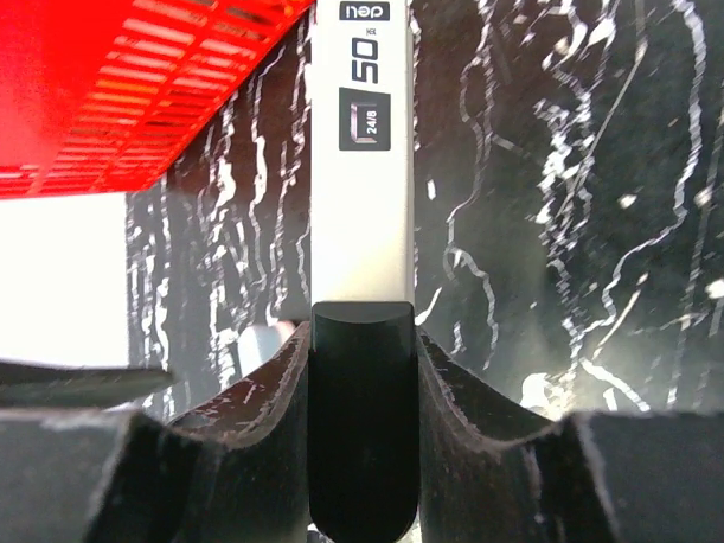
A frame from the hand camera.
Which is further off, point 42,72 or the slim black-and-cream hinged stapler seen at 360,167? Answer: point 42,72
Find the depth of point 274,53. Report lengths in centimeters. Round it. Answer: around 36 cm
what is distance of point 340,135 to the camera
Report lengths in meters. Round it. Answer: around 0.12 m
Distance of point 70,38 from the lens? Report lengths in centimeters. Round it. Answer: around 27 cm
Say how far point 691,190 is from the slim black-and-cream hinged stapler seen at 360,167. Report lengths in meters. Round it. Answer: around 0.15 m
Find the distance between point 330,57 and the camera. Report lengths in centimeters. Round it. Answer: around 12 cm
